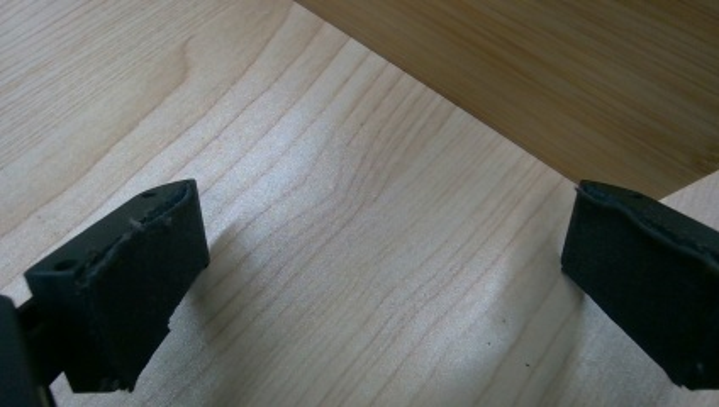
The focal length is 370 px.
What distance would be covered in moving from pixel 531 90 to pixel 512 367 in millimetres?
67

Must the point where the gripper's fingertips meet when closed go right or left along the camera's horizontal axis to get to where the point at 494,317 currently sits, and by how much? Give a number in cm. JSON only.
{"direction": "right", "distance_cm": 2.3}

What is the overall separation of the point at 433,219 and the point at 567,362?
0.046m

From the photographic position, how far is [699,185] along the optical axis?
0.347ft

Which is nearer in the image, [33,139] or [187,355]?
[187,355]

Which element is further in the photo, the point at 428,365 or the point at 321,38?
the point at 321,38

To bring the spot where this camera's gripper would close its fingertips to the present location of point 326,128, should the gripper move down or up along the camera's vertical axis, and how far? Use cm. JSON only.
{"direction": "up", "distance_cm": 2.5}

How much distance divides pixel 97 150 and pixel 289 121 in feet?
0.184

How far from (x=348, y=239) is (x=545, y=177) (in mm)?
59

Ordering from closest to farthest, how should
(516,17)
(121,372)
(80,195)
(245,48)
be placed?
(121,372) → (516,17) → (80,195) → (245,48)

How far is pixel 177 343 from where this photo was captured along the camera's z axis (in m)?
0.087

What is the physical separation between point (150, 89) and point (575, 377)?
14.3 centimetres

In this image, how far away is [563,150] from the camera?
3.85 inches

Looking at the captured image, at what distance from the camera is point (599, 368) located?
0.086 m

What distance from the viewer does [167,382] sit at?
84mm

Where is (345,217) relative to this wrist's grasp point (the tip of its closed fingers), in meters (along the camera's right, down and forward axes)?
(-0.014, 0.002, -0.012)

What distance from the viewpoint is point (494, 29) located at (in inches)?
3.38

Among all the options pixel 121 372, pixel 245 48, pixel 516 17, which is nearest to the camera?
pixel 121 372

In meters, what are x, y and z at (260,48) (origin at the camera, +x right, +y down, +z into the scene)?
(-0.033, -0.052, 0.122)

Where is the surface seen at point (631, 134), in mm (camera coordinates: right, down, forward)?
(61, -15, 81)

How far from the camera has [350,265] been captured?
0.310 feet

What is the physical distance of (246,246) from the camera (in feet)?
0.314

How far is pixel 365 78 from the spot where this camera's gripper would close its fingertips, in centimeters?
4.3

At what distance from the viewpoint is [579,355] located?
3.44 inches

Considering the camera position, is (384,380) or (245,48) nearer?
(384,380)

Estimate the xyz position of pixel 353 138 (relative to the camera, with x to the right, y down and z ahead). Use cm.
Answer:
(-0.2, -1.9, 10.9)

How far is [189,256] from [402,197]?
5.5 cm
